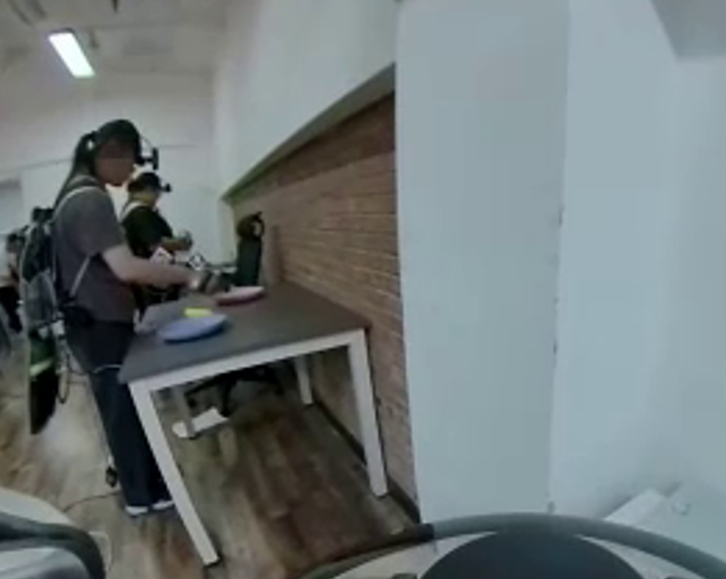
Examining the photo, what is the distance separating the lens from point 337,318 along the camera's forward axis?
157.0 cm

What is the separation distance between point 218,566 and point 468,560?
164.7cm

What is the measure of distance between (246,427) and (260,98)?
1688 millimetres

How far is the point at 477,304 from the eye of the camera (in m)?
0.533

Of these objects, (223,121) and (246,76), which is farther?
(223,121)

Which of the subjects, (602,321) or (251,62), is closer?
(602,321)

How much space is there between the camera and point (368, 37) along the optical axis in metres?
0.953

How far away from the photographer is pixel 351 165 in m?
1.446

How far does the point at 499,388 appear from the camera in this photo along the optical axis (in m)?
0.505

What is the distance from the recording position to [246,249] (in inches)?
109.95

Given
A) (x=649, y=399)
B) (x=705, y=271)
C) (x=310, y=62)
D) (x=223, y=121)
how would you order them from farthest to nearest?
(x=223, y=121)
(x=310, y=62)
(x=649, y=399)
(x=705, y=271)

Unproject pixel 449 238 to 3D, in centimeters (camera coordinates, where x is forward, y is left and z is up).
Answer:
(58.2, -11.5, 7.3)

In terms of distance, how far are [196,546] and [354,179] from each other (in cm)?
133.9

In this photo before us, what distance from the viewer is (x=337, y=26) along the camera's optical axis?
113.5 centimetres

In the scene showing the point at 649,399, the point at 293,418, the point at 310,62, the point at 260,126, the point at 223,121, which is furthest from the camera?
the point at 223,121

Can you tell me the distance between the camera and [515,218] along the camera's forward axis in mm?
443

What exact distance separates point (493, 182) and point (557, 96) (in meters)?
0.129

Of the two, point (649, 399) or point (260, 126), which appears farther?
point (260, 126)

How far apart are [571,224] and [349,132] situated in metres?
1.180

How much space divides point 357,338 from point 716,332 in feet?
3.836

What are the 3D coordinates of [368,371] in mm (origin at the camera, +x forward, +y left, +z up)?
(1499, -13, -284)

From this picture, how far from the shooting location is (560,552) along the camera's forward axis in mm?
84

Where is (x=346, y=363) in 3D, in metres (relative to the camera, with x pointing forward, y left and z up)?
(1.781, 0.075, -0.299)
